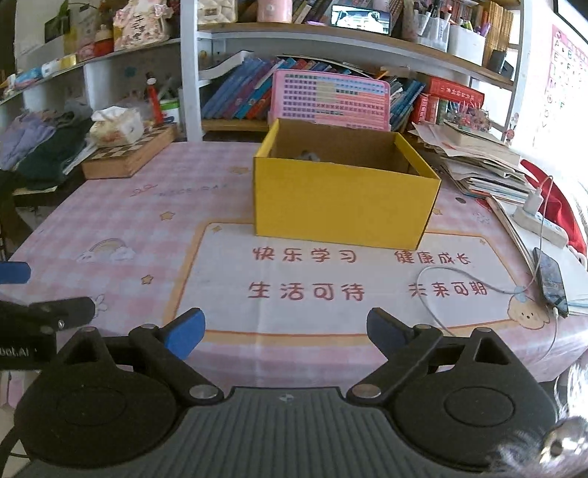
What's the distance from my viewpoint to the box @ (346, 206)?
Options: 14 inches | 25 inches
=> 14 inches
What's the distance from my viewpoint to pixel (488, 193)?
Options: 22 inches | 14 inches | 8 inches | 5 inches
=> 22 inches
What's the distance from my viewpoint to the counter @ (120, 221)?
Options: 29 inches | 16 inches
=> 16 inches
What's the distance from my viewpoint to pixel (499, 227)?
Options: 19 inches | 12 inches
=> 19 inches
What's the distance from my viewpoint to pixel (347, 323)?
Options: 17 inches | 11 inches | 8 inches
=> 11 inches
